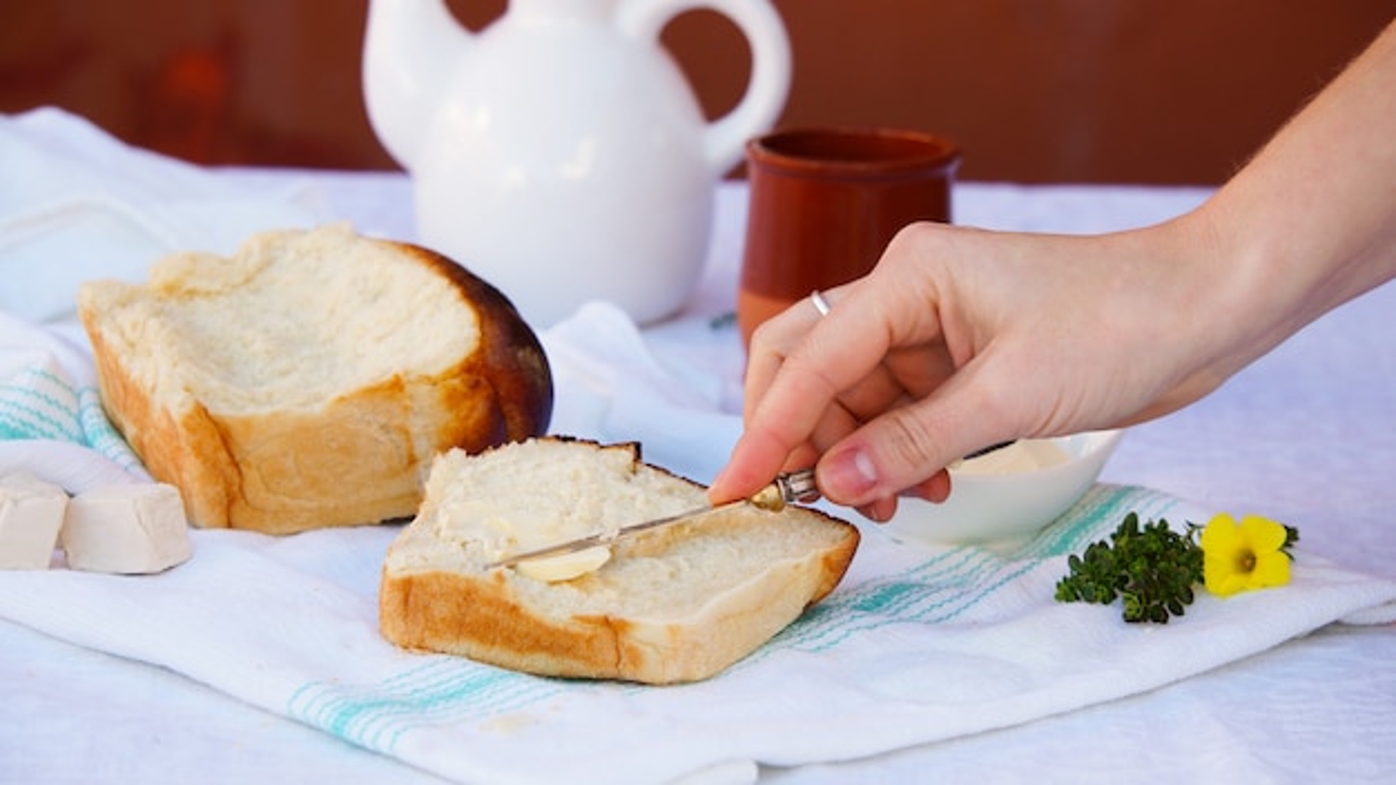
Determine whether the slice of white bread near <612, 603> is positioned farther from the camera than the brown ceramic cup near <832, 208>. No.
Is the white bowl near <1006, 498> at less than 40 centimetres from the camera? No.
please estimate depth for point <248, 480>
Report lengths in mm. 817 millimetres.
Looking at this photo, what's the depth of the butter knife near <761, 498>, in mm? Close to 755 millimetres.
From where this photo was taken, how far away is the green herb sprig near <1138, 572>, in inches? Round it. About 30 inches from the camera.
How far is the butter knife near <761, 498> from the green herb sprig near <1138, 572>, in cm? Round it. It comes to 11 centimetres.
